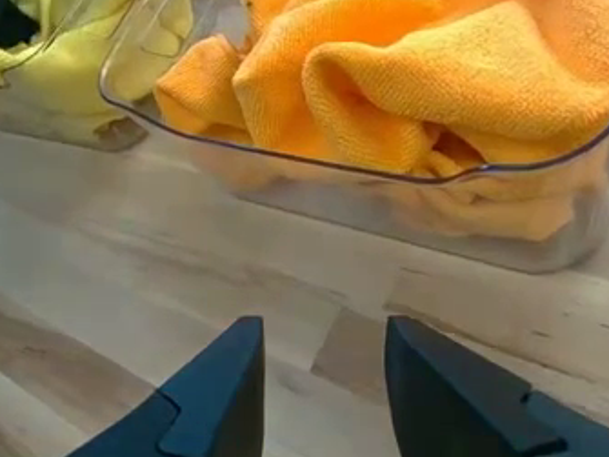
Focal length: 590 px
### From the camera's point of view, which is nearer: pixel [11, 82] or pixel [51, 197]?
pixel [11, 82]

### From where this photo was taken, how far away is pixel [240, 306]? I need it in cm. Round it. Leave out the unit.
34

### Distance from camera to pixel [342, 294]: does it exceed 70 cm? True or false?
False.

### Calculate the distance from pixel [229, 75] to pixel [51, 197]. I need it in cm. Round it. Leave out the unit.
21

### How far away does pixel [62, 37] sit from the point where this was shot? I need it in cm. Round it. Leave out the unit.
38

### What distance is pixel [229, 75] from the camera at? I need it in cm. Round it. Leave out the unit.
33

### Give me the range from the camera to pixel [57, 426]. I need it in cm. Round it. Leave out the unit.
35

